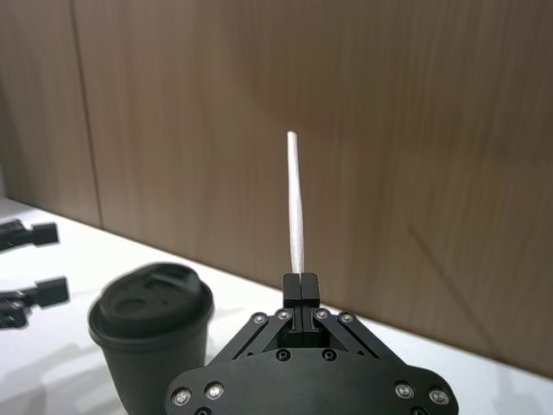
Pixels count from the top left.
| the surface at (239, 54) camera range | 39.0 cm |
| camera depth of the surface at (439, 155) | 30.5 cm |
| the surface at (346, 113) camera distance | 34.5 cm |
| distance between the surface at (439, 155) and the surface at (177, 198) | 35.3 cm |
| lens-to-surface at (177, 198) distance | 50.0 cm |
